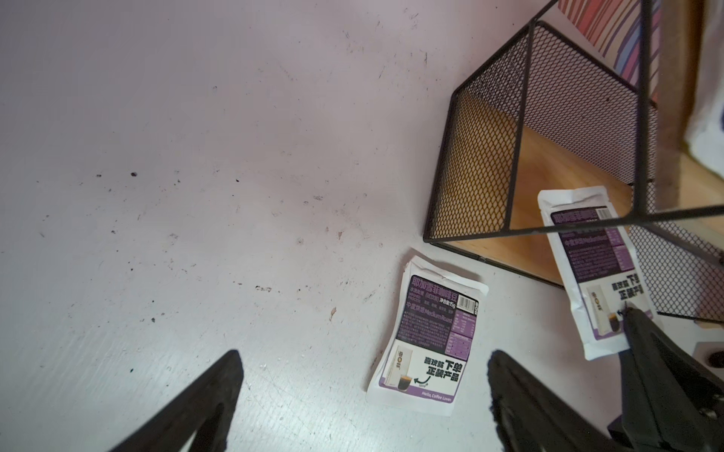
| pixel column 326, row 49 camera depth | 0.24 metres. |
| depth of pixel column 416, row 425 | 0.23 metres. |
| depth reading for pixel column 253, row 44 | 0.21 metres. |
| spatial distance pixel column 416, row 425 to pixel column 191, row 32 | 0.37 metres. |
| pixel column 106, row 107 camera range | 0.18 metres. |
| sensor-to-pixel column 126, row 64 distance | 0.19 metres. |
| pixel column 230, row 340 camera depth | 0.19 metres. |
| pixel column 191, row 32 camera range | 0.20 metres. |
